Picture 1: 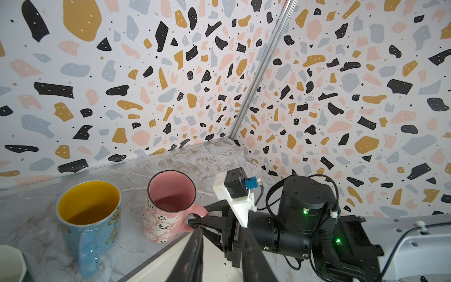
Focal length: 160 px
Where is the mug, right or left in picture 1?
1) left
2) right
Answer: 1) left
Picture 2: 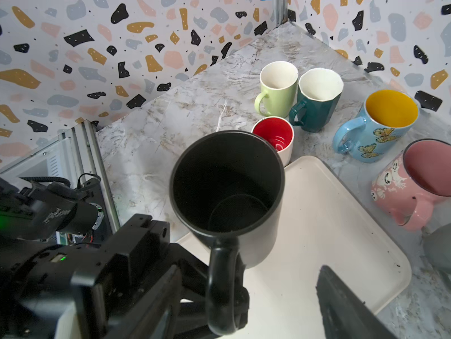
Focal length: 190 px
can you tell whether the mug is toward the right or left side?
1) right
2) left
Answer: 1) right
